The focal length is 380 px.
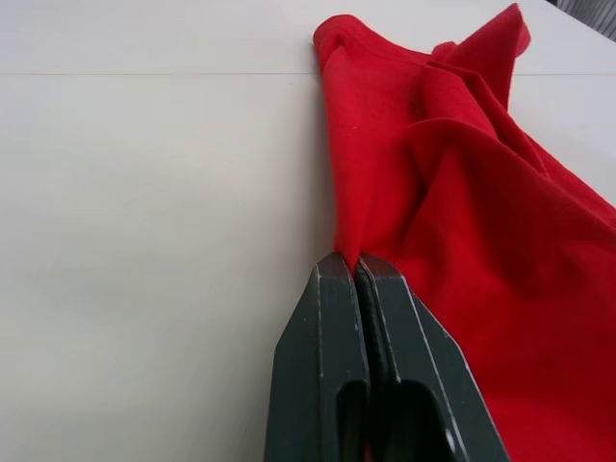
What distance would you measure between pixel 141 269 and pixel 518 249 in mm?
109

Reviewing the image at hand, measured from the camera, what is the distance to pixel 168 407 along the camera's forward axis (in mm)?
82

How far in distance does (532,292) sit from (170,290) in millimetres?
102

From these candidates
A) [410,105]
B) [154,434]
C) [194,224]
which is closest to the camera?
[154,434]

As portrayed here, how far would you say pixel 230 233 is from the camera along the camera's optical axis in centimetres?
11.7

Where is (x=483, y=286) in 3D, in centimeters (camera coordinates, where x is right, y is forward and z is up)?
(5.0, 10.7, -1.6)

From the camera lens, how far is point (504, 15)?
0.626 feet

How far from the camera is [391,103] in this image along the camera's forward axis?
0.174m

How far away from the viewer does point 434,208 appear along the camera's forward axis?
0.117 m

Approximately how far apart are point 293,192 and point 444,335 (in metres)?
0.080

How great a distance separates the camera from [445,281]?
0.103 meters

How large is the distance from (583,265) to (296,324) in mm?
89

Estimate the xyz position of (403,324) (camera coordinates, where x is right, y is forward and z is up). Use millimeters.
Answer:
(16, 64, -16)

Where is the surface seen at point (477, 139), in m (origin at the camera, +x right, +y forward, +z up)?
(0.057, 0.125, 0.030)

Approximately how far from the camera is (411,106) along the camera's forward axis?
17.4 centimetres

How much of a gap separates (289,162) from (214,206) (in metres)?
0.035

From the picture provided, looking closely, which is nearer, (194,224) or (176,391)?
(176,391)

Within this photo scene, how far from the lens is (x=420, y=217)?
0.382 ft

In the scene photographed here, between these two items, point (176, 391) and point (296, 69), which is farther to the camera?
point (296, 69)

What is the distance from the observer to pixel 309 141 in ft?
0.502

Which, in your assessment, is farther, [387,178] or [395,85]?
[395,85]

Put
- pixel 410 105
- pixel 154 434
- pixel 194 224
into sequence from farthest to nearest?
pixel 410 105 > pixel 194 224 > pixel 154 434
